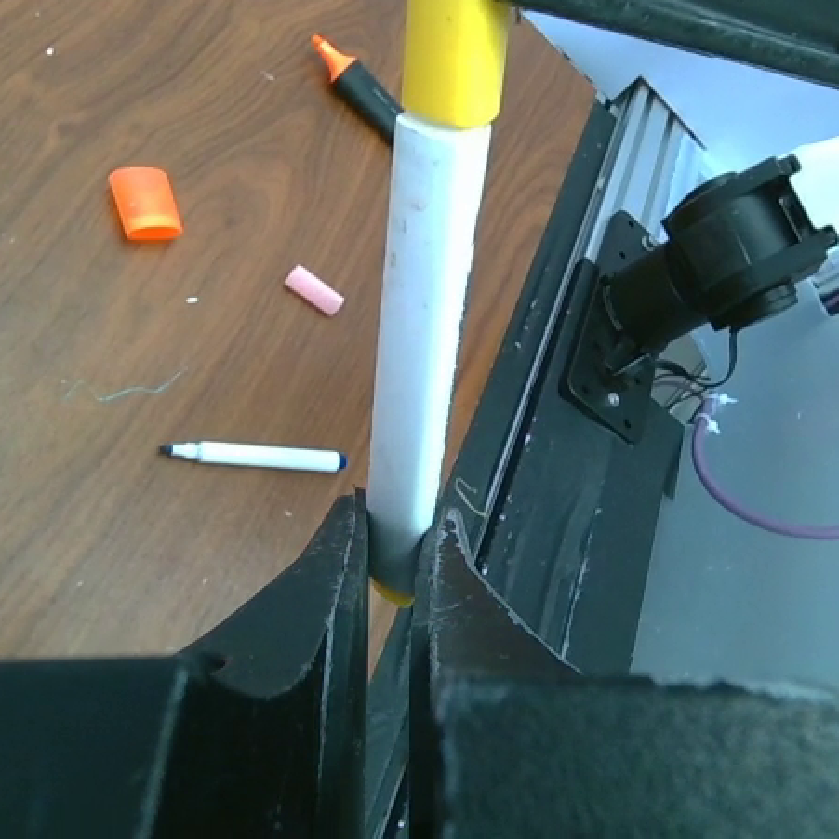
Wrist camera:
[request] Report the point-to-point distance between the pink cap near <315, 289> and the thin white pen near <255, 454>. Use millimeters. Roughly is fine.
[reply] roughly 99 mm
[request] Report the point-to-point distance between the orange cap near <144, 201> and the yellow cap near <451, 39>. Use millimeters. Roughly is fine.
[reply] roughly 290 mm
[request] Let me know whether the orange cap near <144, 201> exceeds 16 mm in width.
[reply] yes
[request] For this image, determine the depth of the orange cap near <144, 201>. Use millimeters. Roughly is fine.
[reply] roughly 331 mm
